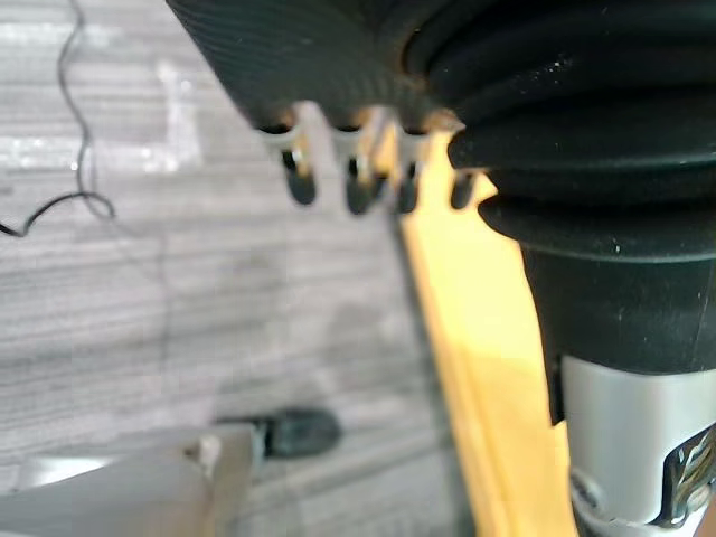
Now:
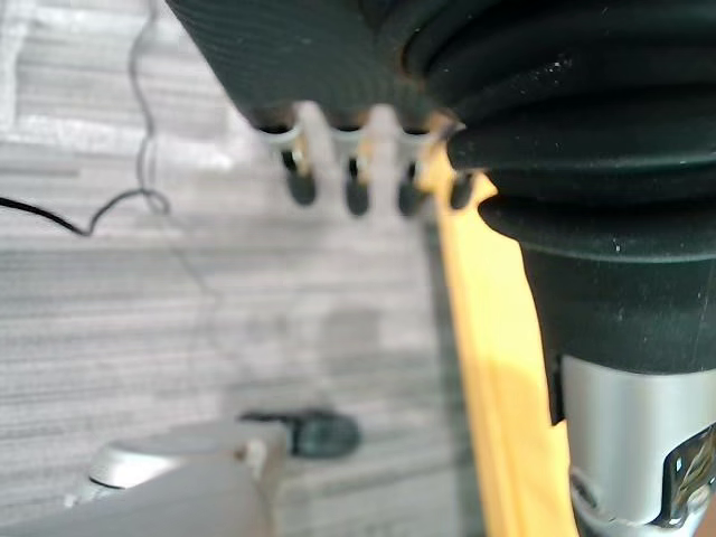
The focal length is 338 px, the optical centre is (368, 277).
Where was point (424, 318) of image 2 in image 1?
[395, 303]
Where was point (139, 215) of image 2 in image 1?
[81, 228]
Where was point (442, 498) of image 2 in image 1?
[430, 482]
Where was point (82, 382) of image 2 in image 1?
[35, 408]
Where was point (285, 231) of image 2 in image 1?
[242, 229]
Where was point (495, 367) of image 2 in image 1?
[461, 340]
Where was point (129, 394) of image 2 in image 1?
[87, 416]
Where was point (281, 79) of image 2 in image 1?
on the gripper
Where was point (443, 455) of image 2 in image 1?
[426, 440]
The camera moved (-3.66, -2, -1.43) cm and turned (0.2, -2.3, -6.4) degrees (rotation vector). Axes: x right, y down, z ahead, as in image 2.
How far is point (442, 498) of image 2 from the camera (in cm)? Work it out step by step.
Match in image 1: (430, 482)
Lens distortion: small
With the camera's turn undone = (430, 482) rotated by (-0.2, 2.3, 6.4) degrees = (421, 491)
Disparity in x = 421 - 442 = -21 px
Pixels from centre = 421 - 368 = 53 px
Depth = (focal length * move right - pixels from centre * move ahead) / disparity = (338 * (-3.66) - 53 * (-1.43)) / (-21) = (-1237.08 - (-75.79)) / (-21) = -1161.29 / (-21) = 55.3 cm
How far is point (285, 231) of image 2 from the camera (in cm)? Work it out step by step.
Match in image 1: (242, 229)
Lens distortion: small
With the camera's turn undone = (242, 229) rotated by (-0.2, 2.3, 6.4) degrees = (263, 218)
Disparity in x = 263 - 285 = -22 px
Pixels from centre = 263 - 368 = -105 px
Depth = (focal length * move right - pixels from centre * move ahead) / disparity = (338 * (-3.66) - (-105) * (-1.43)) / (-22) = (-1237.08 - 150.15) / (-22) = -1387.23 / (-22) = 63.1 cm
